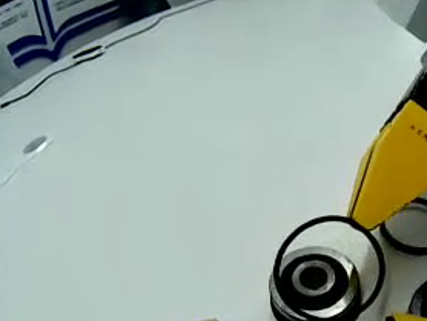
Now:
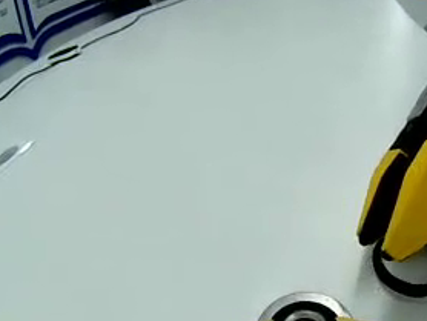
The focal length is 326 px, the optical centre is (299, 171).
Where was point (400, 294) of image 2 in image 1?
[401, 252]
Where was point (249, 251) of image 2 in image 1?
[266, 217]
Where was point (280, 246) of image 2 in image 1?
[294, 213]
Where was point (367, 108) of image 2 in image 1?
[376, 99]
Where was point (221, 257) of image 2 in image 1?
[241, 222]
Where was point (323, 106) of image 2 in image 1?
[335, 98]
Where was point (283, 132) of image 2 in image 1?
[298, 120]
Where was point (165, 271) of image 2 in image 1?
[189, 235]
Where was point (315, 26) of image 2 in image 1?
[330, 28]
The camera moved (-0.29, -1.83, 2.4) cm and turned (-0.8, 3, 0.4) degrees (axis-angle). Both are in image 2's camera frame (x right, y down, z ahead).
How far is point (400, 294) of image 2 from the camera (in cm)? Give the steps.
Match in image 1: (401, 252)
Lens distortion: too large to triangulate
Depth ≈ 15.0 cm
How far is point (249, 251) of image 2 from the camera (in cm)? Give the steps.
Match in image 1: (266, 217)
Lens distortion: small
With the camera's turn undone = (266, 217) rotated by (0.8, -3, -0.4) degrees = (249, 213)
Disparity in y = 213 - 251 = -38 px
Pixels from centre = 213 - 171 = 42 px
Depth = (focal length * move down - pixels from centre * move ahead) / disparity = (326 * (-1.83) - 42 * 2.4) / (-38) = (-596.58 - 100.8) / (-38) = -697.38 / (-38) = 18.4 cm
